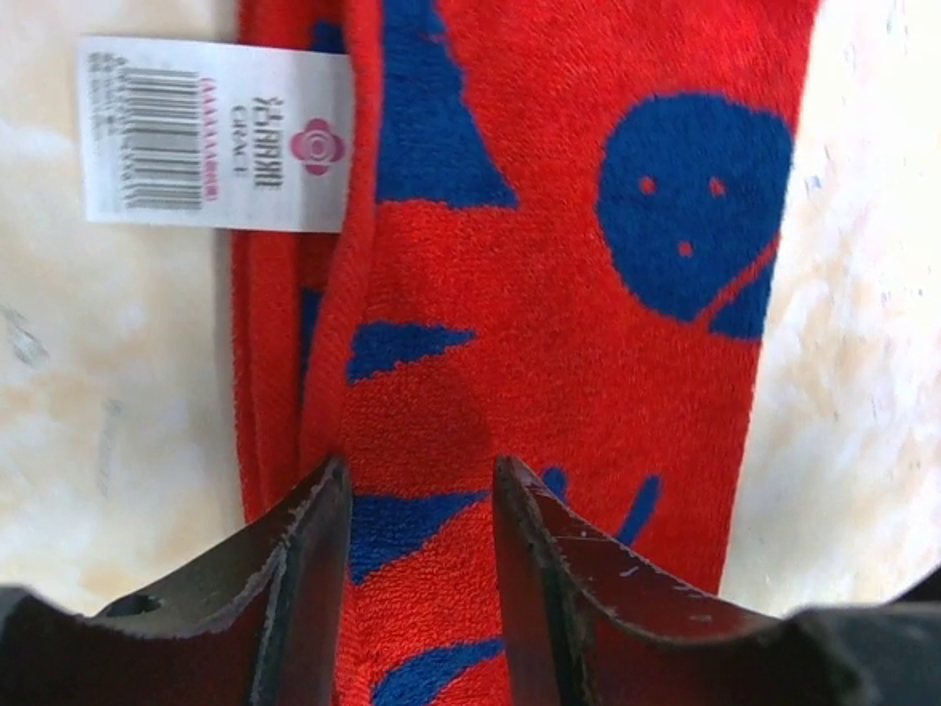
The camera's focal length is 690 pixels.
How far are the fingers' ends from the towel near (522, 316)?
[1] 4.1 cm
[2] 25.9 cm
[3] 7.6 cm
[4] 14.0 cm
[1]
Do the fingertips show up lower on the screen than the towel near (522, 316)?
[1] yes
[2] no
[1]
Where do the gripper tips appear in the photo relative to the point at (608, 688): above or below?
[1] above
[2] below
[1]
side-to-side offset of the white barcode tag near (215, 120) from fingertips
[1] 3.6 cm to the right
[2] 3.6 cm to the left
[2]
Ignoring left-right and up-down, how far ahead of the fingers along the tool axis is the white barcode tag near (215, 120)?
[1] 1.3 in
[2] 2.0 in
[1]
